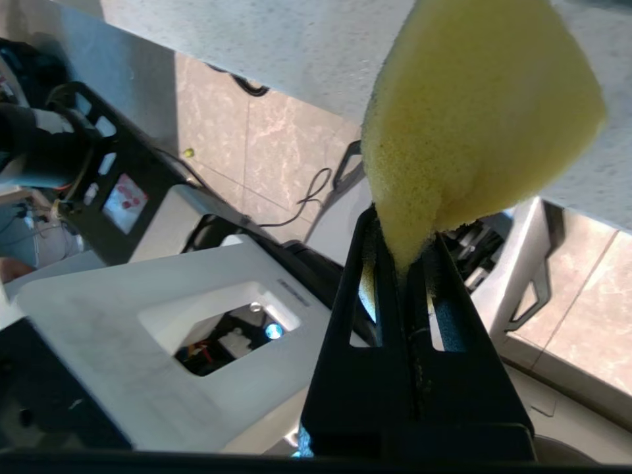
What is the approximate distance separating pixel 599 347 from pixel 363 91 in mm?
1215

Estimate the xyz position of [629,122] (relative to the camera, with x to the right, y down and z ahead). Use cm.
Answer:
(16.1, -5.9, 20.3)

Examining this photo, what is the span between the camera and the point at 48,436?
20.9 cm

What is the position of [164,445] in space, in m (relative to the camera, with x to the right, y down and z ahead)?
(-0.077, 0.107, 0.224)

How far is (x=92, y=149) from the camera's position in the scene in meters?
0.520

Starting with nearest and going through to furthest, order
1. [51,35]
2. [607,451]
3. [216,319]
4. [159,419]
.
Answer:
[159,419] < [216,319] < [607,451] < [51,35]

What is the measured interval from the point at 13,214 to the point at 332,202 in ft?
10.441

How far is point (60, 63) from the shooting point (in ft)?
7.333

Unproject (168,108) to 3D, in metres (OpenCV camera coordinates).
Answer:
(-0.633, -0.559, 1.914)

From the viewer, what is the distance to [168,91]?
1.876 metres

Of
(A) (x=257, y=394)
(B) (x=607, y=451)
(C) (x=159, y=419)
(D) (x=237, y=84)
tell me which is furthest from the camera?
(D) (x=237, y=84)

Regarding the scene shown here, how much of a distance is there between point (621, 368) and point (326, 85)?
1270 mm

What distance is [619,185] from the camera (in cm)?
21.6

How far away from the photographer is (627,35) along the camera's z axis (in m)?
0.191

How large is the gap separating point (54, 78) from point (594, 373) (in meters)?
2.579

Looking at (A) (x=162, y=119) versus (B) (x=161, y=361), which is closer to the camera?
(B) (x=161, y=361)

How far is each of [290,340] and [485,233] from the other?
2.771 feet

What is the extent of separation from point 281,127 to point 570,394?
4.333 ft

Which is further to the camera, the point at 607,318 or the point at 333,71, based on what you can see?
the point at 607,318

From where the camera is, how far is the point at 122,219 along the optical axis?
52.8 centimetres

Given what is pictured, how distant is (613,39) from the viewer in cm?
19.5

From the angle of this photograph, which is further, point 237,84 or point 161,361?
point 237,84

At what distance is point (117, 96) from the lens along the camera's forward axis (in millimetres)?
2082
